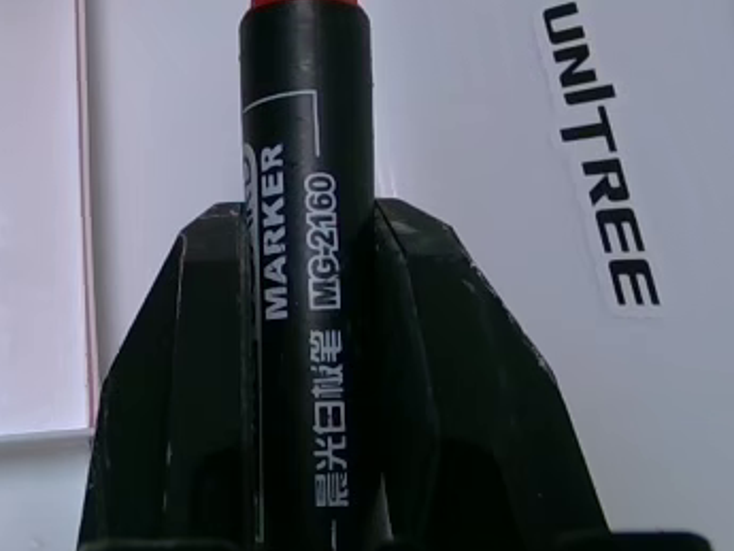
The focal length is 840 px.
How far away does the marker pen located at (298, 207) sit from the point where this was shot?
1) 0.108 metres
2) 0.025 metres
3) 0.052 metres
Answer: 1)
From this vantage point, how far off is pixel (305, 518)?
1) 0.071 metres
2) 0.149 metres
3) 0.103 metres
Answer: 3)
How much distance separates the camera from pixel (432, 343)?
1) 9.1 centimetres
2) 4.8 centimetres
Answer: 1)
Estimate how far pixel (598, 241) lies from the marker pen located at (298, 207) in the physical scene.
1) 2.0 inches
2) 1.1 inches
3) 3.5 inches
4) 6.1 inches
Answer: 1)
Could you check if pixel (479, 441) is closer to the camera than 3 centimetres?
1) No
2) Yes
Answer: 1)
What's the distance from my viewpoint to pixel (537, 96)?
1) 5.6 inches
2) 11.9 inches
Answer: 1)
